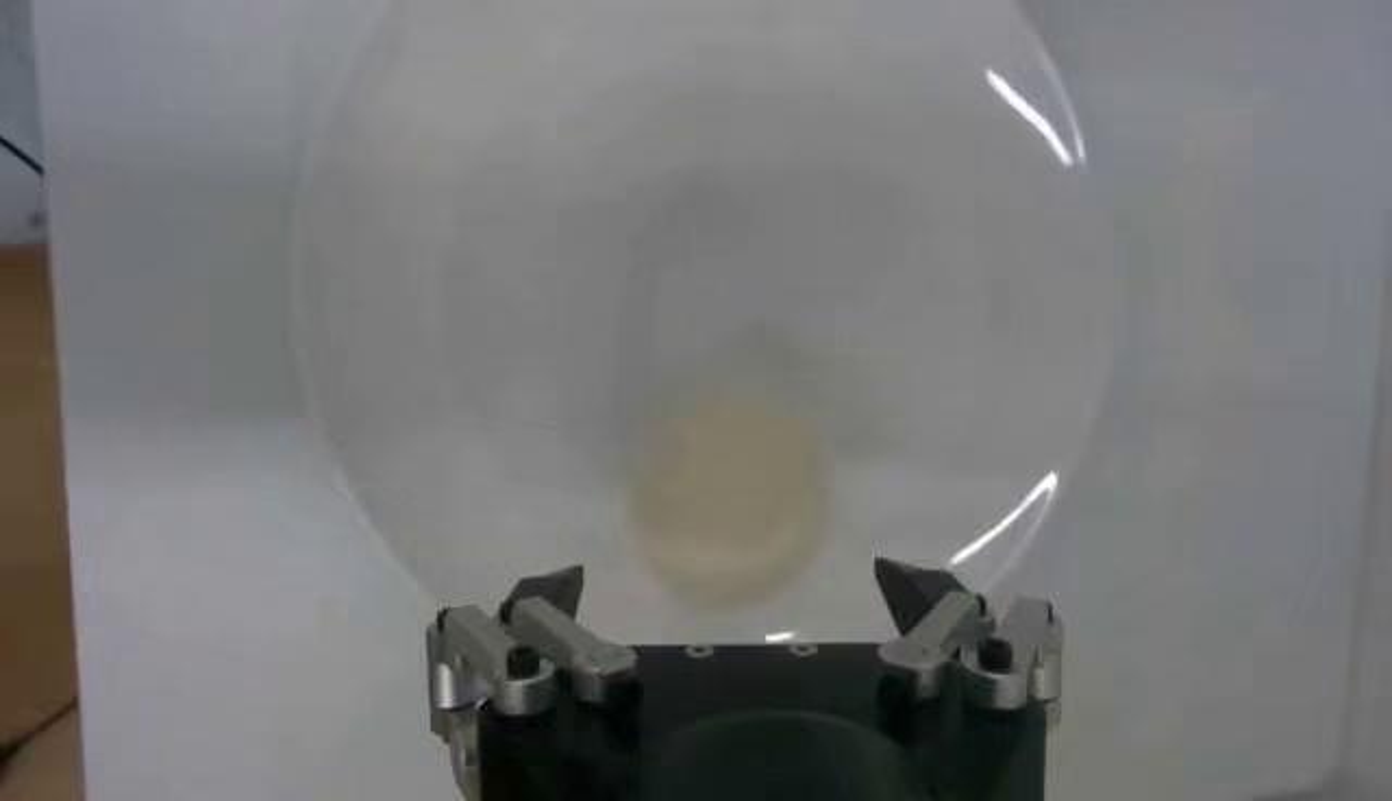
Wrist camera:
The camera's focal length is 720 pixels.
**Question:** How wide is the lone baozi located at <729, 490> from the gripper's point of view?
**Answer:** 0.081 meters

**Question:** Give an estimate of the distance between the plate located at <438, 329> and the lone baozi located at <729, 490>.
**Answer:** 0.128 meters

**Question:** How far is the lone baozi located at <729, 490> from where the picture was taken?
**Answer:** 0.291 meters

